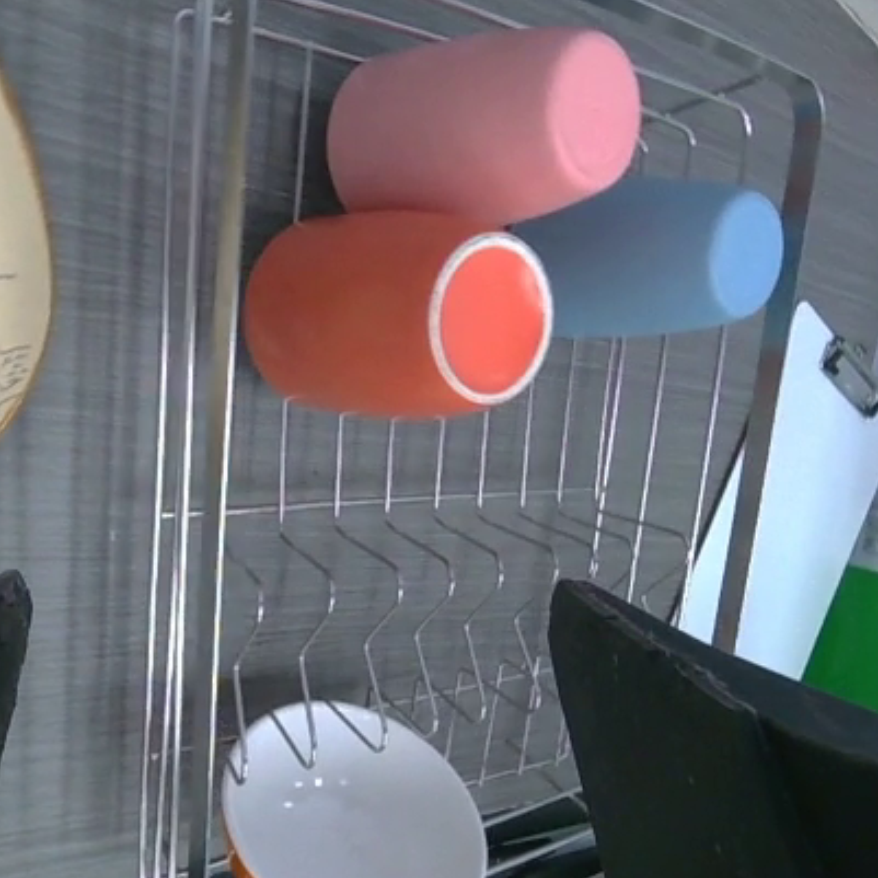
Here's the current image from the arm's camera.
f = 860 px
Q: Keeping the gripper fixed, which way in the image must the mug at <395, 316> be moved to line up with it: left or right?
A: left
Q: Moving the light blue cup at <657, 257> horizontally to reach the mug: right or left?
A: left
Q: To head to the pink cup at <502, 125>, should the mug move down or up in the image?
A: up
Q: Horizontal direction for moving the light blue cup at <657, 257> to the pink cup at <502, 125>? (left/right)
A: left
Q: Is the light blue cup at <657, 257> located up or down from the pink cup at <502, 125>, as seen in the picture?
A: down
